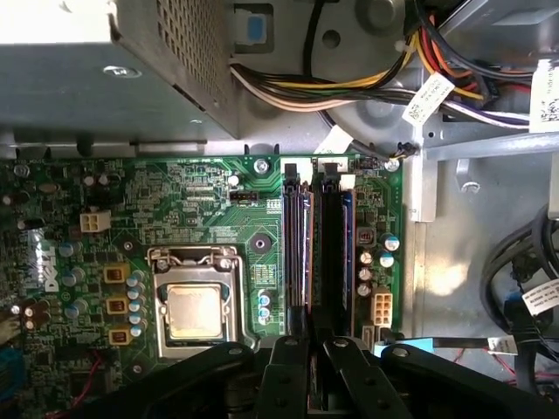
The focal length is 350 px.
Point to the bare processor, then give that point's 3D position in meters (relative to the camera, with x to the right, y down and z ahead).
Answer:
[194, 311], at (-0.049, 0.056, 0.195)

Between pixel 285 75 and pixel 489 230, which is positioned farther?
pixel 489 230

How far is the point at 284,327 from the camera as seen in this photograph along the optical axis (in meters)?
0.20

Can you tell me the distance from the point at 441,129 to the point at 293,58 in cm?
9.2

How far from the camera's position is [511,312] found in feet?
0.67

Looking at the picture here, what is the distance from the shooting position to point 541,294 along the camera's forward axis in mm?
179

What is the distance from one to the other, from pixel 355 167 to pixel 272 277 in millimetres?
78

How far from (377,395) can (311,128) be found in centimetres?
14.8

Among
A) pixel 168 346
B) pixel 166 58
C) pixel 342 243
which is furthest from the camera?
pixel 168 346

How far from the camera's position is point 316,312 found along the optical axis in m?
0.15

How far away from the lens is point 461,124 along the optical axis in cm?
19.2

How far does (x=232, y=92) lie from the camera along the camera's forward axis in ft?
0.57

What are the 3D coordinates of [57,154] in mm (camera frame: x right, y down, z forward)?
(-126, -33, 193)

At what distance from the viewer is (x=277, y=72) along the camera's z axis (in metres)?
0.19

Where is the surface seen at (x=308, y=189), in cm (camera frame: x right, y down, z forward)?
(1.4, -1.2, 17.3)

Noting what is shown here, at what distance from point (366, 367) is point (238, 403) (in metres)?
0.04

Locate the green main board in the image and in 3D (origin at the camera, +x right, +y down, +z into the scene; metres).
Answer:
(202, 201), at (-0.043, -0.007, 0.193)

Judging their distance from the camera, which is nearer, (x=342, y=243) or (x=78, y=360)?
(x=342, y=243)

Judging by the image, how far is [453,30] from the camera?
0.14 m
